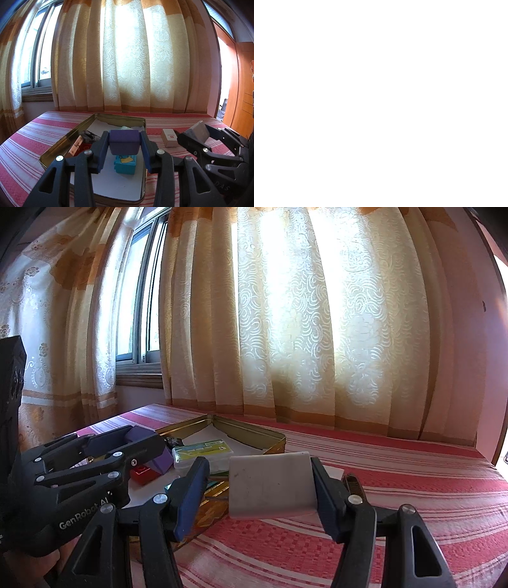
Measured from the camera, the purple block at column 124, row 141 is 0.106m away.
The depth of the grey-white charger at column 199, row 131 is 0.112m.
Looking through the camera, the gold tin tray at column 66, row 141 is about 0.208m away.
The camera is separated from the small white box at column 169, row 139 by 0.257m.
